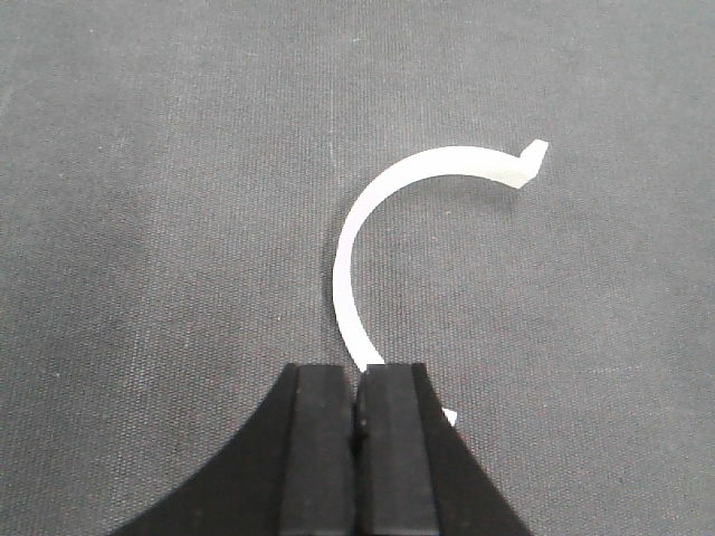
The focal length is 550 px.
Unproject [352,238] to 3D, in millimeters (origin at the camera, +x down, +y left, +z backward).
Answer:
(-3, -4, -303)

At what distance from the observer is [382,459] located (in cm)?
7.8

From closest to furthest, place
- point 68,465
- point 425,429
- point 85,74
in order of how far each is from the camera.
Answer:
1. point 425,429
2. point 68,465
3. point 85,74

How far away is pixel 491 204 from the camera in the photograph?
0.336 meters

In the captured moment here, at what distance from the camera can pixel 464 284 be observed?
316 mm

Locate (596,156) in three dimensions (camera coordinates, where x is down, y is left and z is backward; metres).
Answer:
(-0.056, -0.160, -0.355)

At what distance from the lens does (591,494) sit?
28.1 cm

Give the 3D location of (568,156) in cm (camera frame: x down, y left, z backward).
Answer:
(-5.6, -14.2, -35.3)

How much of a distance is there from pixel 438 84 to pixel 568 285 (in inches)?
5.97

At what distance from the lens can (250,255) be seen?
0.309 m

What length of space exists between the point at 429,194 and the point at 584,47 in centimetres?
16.4

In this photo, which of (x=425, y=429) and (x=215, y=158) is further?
(x=215, y=158)

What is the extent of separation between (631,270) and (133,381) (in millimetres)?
285

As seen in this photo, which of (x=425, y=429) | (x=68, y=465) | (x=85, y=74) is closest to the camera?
(x=425, y=429)

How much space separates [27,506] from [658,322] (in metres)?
0.340

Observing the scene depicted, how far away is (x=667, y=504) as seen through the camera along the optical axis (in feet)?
0.929

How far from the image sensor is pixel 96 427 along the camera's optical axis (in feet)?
0.879

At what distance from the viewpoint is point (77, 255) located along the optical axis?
298mm

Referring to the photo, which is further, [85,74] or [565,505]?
[85,74]

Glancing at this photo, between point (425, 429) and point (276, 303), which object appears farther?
point (276, 303)

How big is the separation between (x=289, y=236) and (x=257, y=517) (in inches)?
9.96

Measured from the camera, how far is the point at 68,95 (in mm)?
333

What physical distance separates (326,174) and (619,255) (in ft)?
0.596
